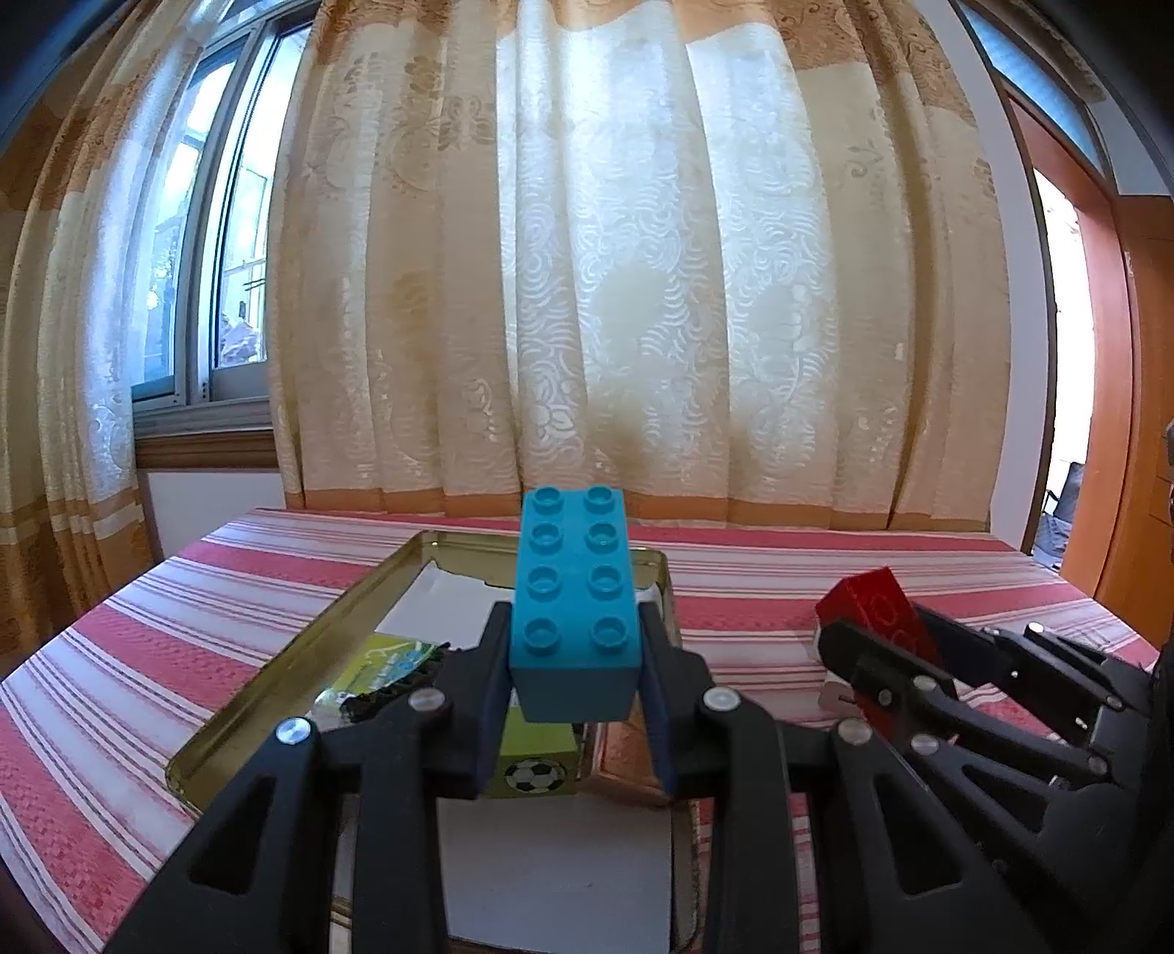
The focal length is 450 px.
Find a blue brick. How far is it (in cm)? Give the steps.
Pixel: (575, 609)
Endpoints: (512, 604), (637, 604)
Size in pixels = 637 - 512 = 125 px
True size: about 3.1 cm
Depth = focal length * true size / size in pixels = 450 * 3.1 / 125 = 11.2 cm
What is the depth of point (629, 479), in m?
0.527
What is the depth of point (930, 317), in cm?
41.1
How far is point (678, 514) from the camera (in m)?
0.525
